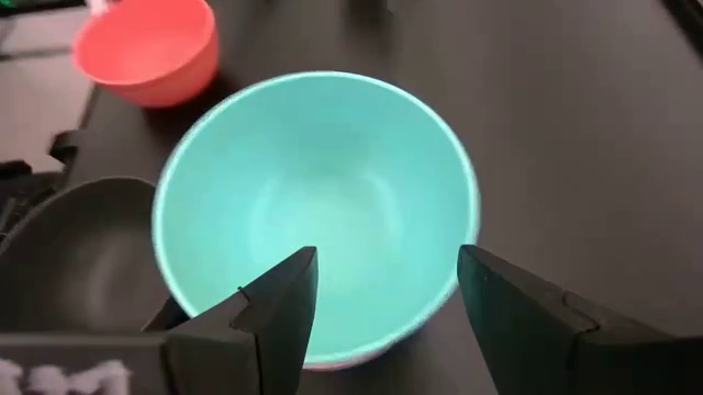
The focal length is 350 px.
remaining gripper advance to the turquoise bowl @ (321, 164)? [inches] Round it. Just the number. 5
For the next grasp on the turquoise bowl @ (321, 164), shift left or shift right? left
